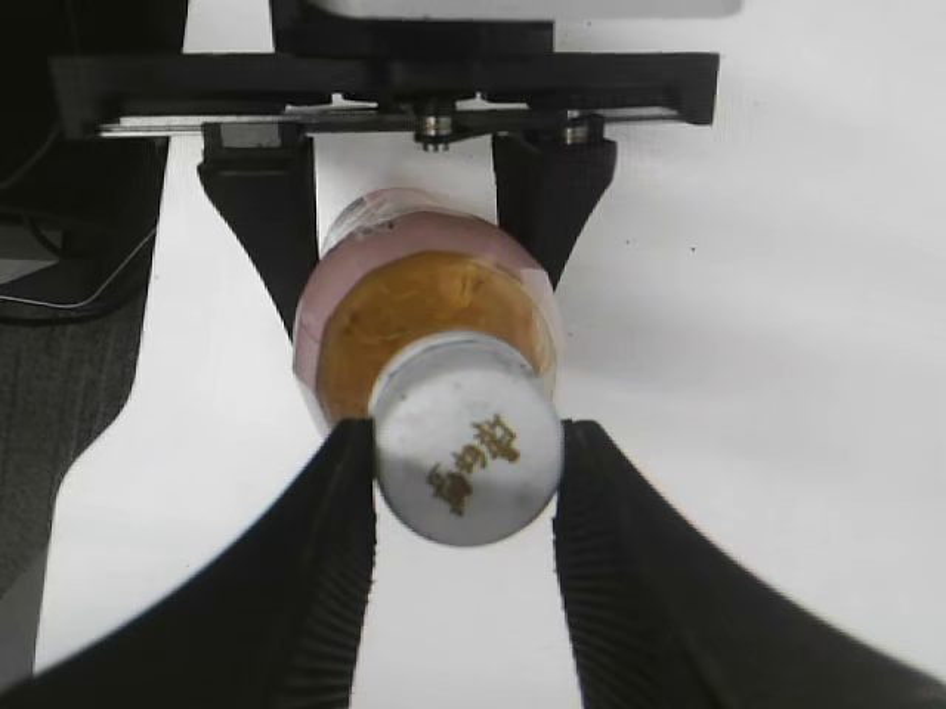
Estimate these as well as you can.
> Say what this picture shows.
A bottle with a white cap, a pink band and amber contents is between black gripper fingers over a white surface.
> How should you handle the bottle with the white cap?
Grip it gently but securely.
> Depth reading at the cap at column 466, row 463? Report lengths in cm. Just the number.
10.4
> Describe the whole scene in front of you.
A clear bottle with amber contents and a pinkish band is seen from one end, with its white cap, marked with gold characters, nearest the camera. Black gripper fingers are on either side of the cap, and another black gripper-like mechanism is at the far end of the bottle. The background is mostly a white surface, with a dark area and some thin cables on the left.
